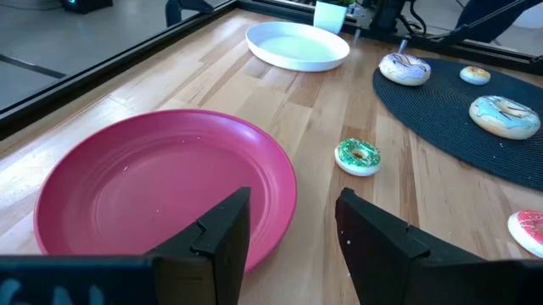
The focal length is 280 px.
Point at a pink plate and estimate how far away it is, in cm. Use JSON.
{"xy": [157, 168], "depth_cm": 26.3}
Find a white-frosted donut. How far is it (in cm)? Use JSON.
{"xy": [404, 69], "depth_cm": 45.2}
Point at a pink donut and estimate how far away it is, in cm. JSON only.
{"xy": [524, 223], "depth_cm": 24.9}
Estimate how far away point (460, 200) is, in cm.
28.4
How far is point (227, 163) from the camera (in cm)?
27.8
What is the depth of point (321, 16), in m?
0.607
